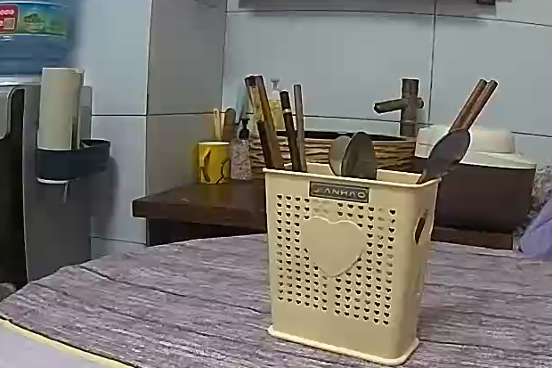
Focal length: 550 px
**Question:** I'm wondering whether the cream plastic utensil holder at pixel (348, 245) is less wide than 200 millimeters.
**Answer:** Yes

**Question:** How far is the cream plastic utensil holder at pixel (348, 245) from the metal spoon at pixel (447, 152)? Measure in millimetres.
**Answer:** 111 millimeters

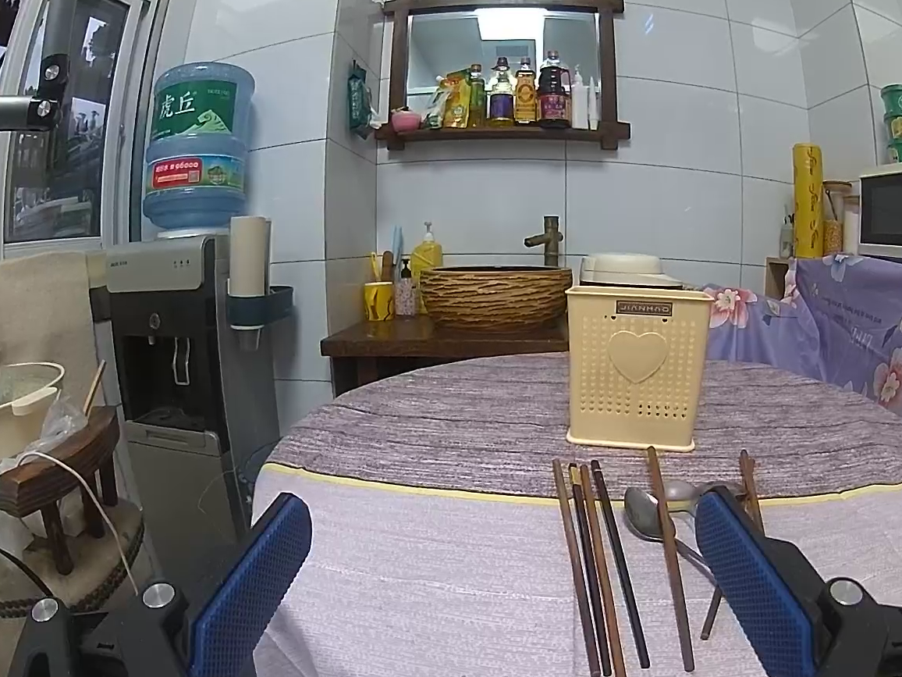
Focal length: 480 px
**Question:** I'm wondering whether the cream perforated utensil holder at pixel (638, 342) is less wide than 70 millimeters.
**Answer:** No

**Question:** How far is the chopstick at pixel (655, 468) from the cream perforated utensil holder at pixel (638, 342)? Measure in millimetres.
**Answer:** 120 millimeters

